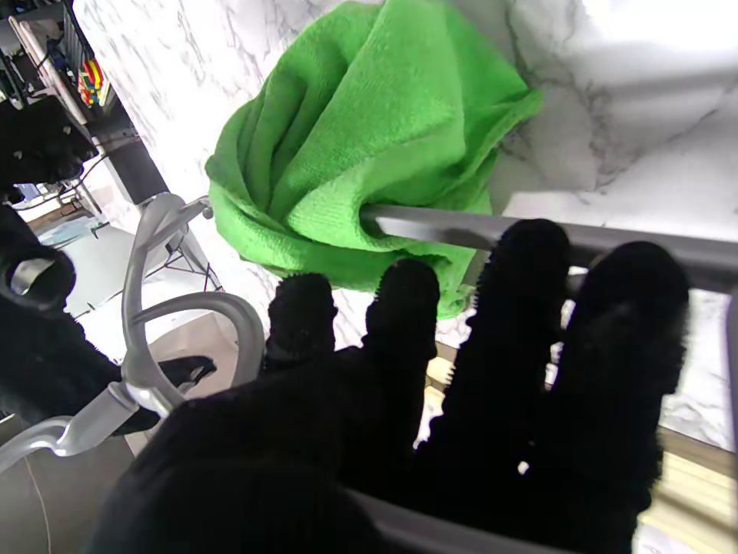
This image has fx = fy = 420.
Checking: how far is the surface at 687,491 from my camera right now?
0.235 m
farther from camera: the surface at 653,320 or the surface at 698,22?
the surface at 698,22
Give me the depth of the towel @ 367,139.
0.156 m
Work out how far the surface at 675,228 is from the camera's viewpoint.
0.187 m
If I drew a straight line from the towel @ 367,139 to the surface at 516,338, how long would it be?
0.090 m
